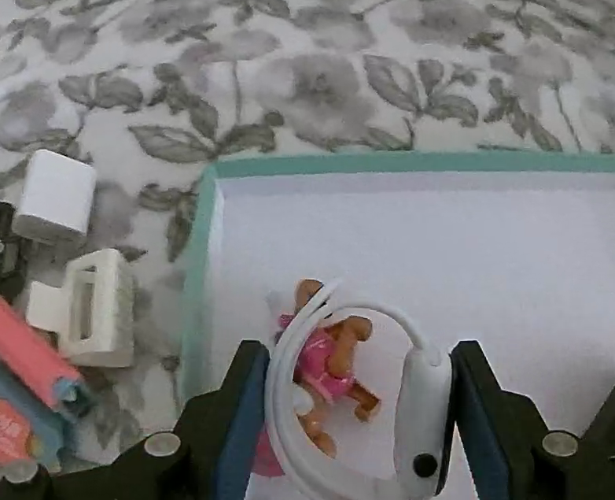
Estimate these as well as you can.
- Give the 3D distance separating the white watch @ (421, 430) and the toy dog @ (338, 359). Round it. Answer in a sentence.
- That's roughly 0.09 m.
- Between the spot at pixel (554, 208) and the flowered bed @ (122, 68), which is nearer the lens? Tell me briefly.
- Should be the spot at pixel (554, 208).
- Which of the toy dog @ (338, 359) and the white watch @ (421, 430) is at the front, depth-wise? Answer in a sentence.
- It's the white watch.
